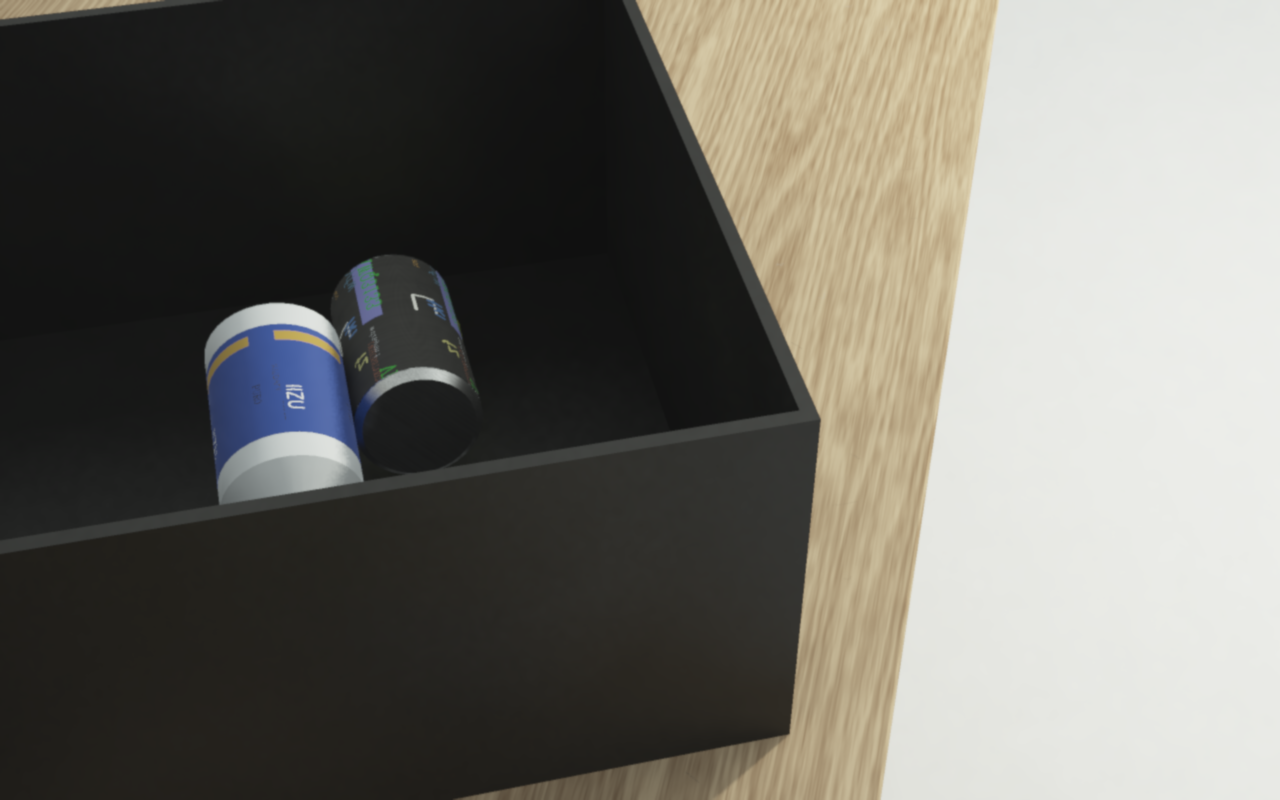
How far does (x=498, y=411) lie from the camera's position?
106.5cm

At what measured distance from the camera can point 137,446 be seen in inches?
41.06

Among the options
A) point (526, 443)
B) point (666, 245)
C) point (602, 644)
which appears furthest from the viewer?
point (526, 443)

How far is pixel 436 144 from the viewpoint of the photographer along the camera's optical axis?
1086mm

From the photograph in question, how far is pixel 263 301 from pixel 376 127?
0.146 metres

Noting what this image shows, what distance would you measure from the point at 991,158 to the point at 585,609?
1908 millimetres

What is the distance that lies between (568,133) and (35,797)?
510 millimetres

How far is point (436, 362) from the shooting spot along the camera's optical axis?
2.952 feet

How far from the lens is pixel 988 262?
2.404 metres

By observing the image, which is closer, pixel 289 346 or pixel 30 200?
pixel 289 346

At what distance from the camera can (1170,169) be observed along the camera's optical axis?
8.391ft

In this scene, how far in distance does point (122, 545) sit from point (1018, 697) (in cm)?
134.3

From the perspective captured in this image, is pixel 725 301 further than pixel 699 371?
No

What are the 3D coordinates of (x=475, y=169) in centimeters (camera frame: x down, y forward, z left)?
(-14.2, 110.5, 10.1)

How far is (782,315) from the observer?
1134 millimetres

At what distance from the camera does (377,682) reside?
31.42 inches

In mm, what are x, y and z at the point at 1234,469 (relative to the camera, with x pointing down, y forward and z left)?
(82, 2123, -704)
